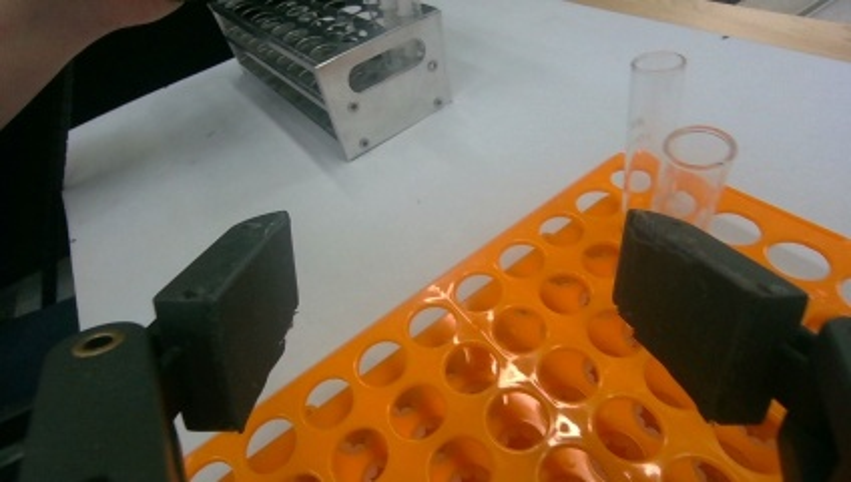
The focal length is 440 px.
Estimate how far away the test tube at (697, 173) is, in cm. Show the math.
Physical span ≈ 1.4 cm
Edge pixels: (663, 161), (723, 183)
Span in pixels = √((723 - 663)² + (183 - 161)²) = 64 px
Distance from the camera = focal length × physical span / span in pixels = 440 × 1.4 / 64 = 9.6 cm
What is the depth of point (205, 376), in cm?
7.0
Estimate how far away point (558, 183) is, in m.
0.270
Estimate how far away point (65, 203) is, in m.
0.363
